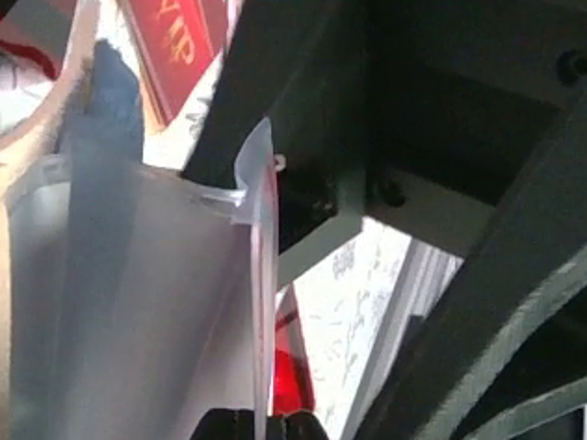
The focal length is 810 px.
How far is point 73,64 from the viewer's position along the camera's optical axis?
0.20 m

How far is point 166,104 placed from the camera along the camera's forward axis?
24.4cm

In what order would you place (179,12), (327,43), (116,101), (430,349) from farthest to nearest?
(179,12)
(116,101)
(327,43)
(430,349)

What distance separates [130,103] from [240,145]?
0.346ft

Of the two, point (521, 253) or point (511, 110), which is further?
point (511, 110)

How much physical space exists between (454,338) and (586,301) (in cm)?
4.7

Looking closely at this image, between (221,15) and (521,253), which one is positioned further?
(221,15)

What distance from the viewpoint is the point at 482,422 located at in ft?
0.40

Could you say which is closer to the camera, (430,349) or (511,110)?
(430,349)

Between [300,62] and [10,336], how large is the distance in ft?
0.28

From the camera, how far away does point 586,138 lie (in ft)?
0.37

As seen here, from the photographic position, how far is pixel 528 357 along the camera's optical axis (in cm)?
13.7

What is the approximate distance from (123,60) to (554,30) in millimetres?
128

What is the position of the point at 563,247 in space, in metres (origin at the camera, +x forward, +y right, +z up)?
(0.108, 0.035, -0.003)

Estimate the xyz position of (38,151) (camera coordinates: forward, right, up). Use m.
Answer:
(0.179, -0.058, 0.016)

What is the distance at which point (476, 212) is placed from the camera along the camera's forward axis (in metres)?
0.17

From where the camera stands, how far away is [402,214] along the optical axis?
0.590 feet

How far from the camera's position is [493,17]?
0.13 m

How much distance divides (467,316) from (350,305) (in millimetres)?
375

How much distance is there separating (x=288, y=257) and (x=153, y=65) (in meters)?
0.10

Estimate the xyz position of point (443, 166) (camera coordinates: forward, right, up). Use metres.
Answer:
(0.168, 0.030, 0.011)

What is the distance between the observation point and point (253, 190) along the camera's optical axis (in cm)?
11.6

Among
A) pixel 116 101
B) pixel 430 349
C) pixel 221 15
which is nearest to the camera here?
pixel 430 349
